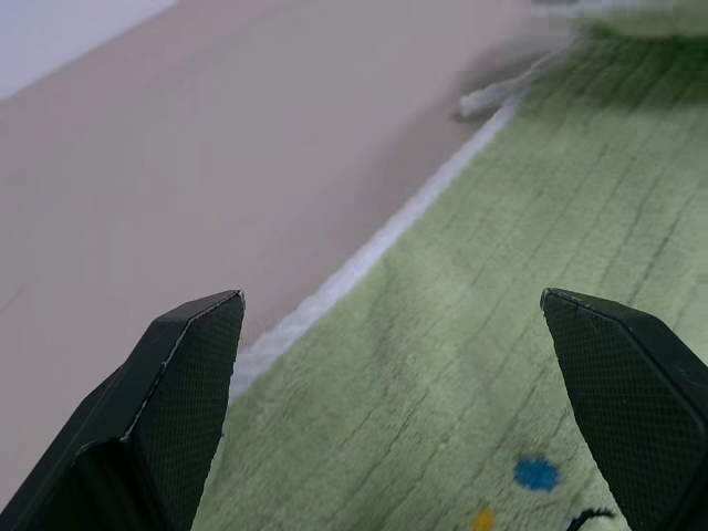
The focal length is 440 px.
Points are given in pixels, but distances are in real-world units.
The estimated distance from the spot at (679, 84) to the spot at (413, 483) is 21 cm.
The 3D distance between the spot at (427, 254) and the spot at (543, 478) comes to 8 cm.
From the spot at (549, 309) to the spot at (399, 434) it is 6 cm.
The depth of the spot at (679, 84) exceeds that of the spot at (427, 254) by 3 cm.
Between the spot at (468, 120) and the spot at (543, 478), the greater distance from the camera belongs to the spot at (468, 120).
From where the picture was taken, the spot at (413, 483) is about 12 cm away.
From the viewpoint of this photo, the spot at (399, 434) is 13 cm away.
